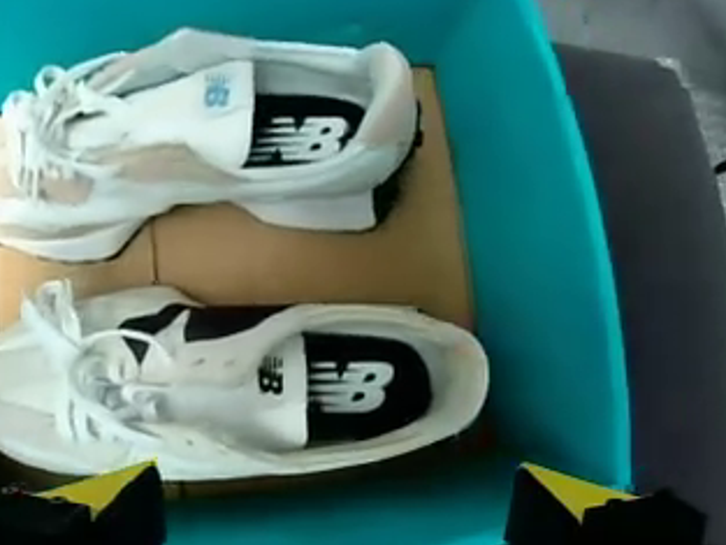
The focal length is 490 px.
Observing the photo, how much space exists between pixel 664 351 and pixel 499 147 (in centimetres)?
24.3

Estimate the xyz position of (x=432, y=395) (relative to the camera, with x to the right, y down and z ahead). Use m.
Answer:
(0.040, 0.069, 0.267)

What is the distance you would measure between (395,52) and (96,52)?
0.626 ft

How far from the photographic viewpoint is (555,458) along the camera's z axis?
0.788 ft

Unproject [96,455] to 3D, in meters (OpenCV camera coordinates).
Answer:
(-0.128, 0.088, 0.199)

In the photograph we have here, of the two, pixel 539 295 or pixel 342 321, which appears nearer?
pixel 342 321

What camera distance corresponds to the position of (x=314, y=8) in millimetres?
267

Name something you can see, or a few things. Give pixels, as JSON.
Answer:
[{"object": "loose laces", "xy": [63, 98]}]

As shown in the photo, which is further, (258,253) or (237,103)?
(258,253)

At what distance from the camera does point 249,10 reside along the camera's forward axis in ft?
0.847

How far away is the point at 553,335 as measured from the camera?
0.789ft

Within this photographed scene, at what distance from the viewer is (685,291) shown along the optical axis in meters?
0.378

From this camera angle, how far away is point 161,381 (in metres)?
0.205

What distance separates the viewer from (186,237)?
30.1 cm

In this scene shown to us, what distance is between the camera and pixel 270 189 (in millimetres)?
229

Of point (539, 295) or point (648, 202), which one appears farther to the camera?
point (648, 202)

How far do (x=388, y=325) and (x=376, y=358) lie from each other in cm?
3.2

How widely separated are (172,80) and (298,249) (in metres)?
0.133
